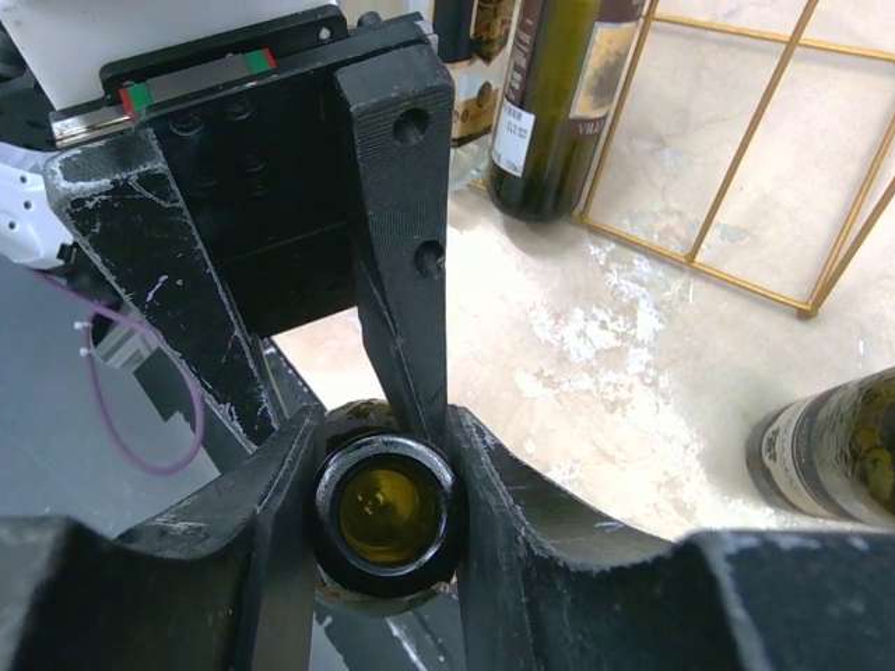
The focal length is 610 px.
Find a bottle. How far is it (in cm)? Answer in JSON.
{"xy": [575, 34], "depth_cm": 37.4}
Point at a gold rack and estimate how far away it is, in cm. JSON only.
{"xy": [827, 278], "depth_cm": 42.5}
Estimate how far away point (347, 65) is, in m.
0.116
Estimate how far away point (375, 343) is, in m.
0.157
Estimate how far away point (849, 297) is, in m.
0.422
